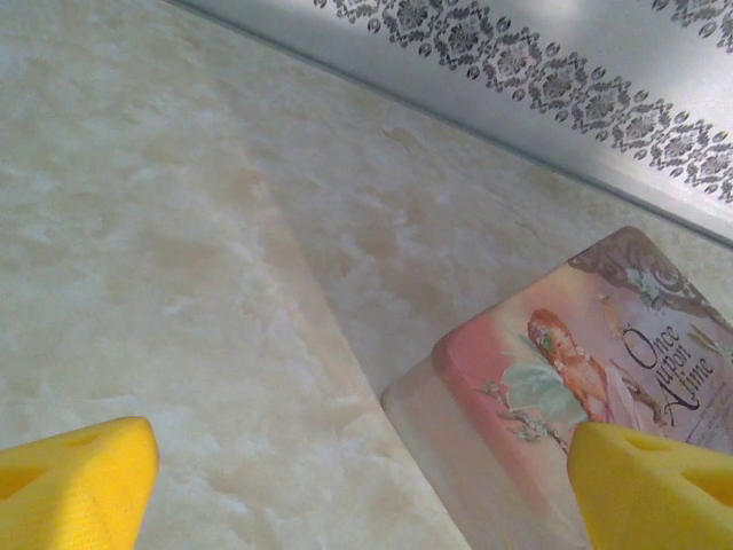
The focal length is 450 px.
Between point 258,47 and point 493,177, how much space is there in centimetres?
27.2

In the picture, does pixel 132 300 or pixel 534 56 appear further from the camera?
pixel 534 56

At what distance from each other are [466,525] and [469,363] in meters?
0.10

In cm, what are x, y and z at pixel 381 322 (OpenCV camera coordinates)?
(1.6, 3.1, 32.3)

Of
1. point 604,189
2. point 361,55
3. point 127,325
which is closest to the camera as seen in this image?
point 127,325

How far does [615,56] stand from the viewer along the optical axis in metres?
0.47

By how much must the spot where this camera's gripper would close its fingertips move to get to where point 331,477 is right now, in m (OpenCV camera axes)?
(-0.016, 0.077, 0.159)

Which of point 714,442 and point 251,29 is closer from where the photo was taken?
point 714,442

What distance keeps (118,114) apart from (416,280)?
0.849 ft

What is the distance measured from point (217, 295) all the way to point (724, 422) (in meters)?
0.32

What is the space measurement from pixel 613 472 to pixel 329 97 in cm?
42.7

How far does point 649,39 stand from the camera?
17.68 inches

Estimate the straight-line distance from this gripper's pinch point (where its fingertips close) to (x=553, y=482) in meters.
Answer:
0.15

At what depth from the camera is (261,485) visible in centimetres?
23.8

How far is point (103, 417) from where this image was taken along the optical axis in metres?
0.23

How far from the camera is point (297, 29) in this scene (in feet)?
1.57

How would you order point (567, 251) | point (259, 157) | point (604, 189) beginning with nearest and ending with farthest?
point (259, 157) < point (567, 251) < point (604, 189)

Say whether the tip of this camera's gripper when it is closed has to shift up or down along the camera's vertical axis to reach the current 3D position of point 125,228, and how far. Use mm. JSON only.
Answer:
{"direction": "up", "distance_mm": 66}

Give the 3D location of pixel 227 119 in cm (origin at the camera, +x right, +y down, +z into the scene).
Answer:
(-11.0, -13.3, 37.5)

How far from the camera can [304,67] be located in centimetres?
45.4

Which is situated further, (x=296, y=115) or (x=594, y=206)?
(x=594, y=206)

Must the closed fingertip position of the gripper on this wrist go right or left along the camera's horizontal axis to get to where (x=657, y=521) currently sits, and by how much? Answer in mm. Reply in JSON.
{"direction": "right", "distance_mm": 45}

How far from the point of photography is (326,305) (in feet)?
1.03

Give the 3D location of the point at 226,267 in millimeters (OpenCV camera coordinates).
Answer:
(-88, -7, 300)

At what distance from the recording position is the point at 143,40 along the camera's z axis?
1.272 feet

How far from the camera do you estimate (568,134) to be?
539 millimetres

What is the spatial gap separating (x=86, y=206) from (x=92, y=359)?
10.5cm
